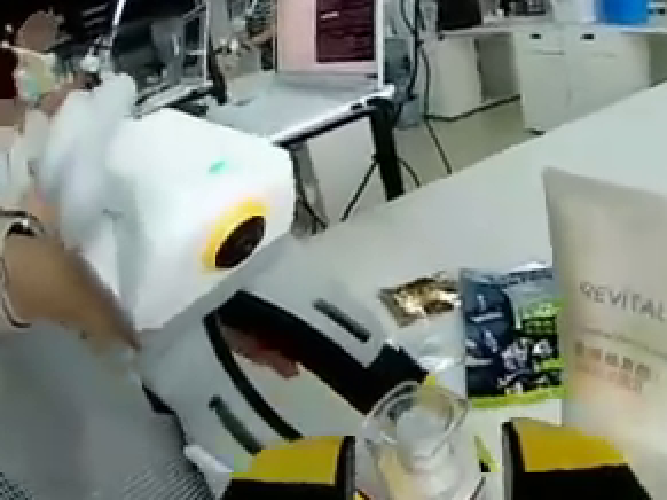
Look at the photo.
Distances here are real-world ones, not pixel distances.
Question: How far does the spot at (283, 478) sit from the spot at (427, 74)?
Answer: 3.657 metres

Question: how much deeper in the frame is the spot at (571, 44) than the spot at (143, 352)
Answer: 2.147 metres

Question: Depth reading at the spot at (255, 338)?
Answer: 0.206 metres

